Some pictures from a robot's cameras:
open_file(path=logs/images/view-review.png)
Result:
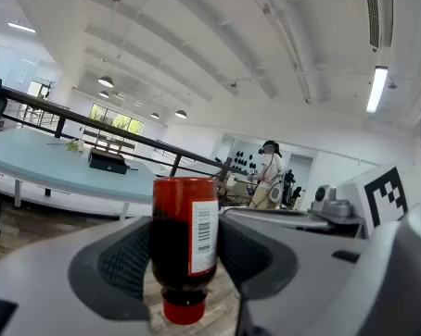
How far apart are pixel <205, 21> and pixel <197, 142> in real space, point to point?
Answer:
It comes to 4.81 m.
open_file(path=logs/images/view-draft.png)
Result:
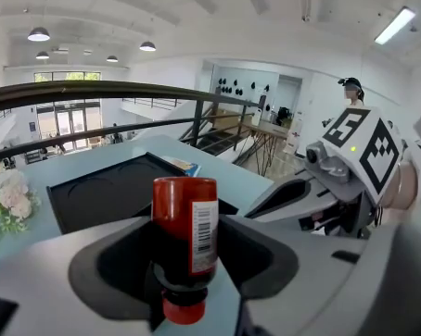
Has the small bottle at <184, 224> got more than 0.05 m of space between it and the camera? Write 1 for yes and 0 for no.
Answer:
1
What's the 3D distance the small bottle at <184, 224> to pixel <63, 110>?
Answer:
About 6.18 m.
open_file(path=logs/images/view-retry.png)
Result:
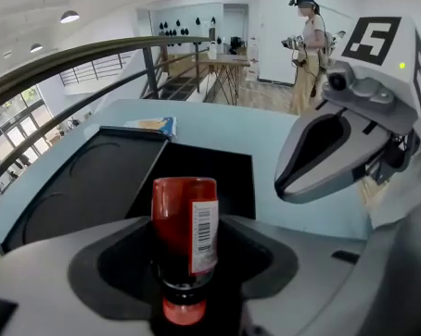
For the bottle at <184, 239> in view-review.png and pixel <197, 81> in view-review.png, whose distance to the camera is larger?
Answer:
I'd go with pixel <197, 81> in view-review.png.
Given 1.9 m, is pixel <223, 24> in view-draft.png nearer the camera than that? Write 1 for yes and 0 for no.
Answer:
0
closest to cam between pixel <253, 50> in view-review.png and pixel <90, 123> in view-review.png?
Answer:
Pixel <90, 123> in view-review.png is closer to the camera.
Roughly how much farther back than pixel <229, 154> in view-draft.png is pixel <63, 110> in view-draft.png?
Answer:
By about 0.58 m.
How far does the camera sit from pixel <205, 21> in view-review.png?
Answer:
I'd estimate 1.89 m.
